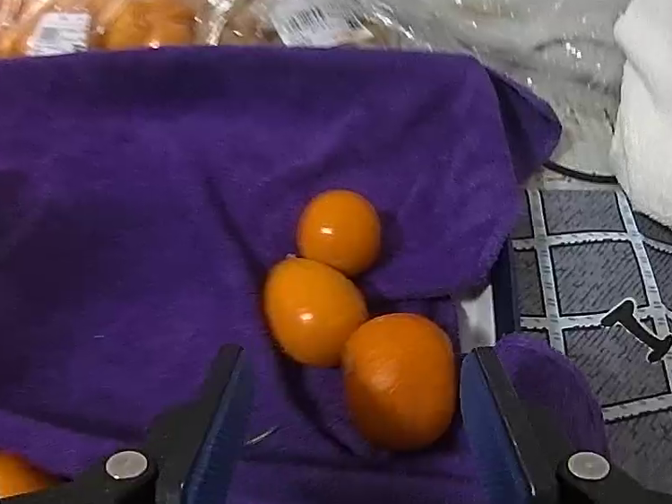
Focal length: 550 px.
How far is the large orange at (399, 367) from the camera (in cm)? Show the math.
Physical size ≈ 3.9 cm
Edge pixels: (399, 313), (399, 451)
Size in pixels = 451 − 313 = 138 px
Distance = focal length × physical size / size in pixels = 550 × 3.9 / 138 = 15.5 cm
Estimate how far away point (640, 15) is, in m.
0.259
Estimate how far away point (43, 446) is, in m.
0.133
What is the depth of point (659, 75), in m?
0.225
